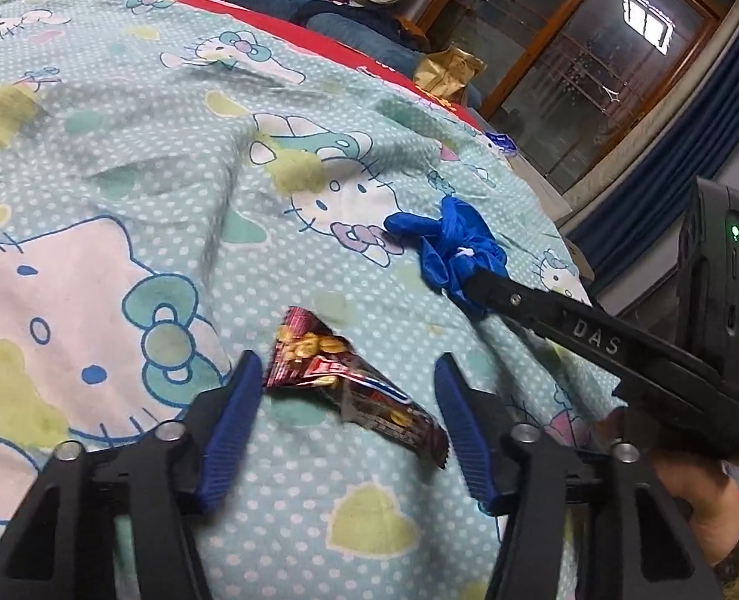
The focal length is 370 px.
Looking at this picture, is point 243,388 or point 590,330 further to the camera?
point 590,330

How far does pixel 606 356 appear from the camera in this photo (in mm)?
124

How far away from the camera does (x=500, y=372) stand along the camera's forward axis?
0.190 metres

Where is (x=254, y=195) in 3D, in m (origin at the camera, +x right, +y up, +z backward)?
(-0.054, 0.049, -0.163)

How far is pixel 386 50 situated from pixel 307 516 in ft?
5.819

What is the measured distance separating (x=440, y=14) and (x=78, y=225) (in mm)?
2923

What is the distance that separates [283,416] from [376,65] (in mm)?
538

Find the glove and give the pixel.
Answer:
(454,254)

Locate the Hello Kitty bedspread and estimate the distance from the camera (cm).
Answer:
(84,146), 12.0 cm

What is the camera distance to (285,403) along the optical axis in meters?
0.117

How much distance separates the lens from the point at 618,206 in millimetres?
1630

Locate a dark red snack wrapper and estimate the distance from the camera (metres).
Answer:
[353, 385], 0.122 metres

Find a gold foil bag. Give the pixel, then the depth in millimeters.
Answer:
(448, 71), 845 millimeters

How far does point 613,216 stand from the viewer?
1655mm

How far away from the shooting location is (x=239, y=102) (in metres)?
0.199

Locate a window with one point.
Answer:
[580,57]

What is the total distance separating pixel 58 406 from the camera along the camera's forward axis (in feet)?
0.234

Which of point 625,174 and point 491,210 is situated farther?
point 625,174

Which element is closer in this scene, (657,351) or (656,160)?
(657,351)

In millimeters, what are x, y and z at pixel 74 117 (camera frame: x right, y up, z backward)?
(-145, 87, -120)

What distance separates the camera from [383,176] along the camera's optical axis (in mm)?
245

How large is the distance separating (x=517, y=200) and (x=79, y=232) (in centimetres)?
36.1
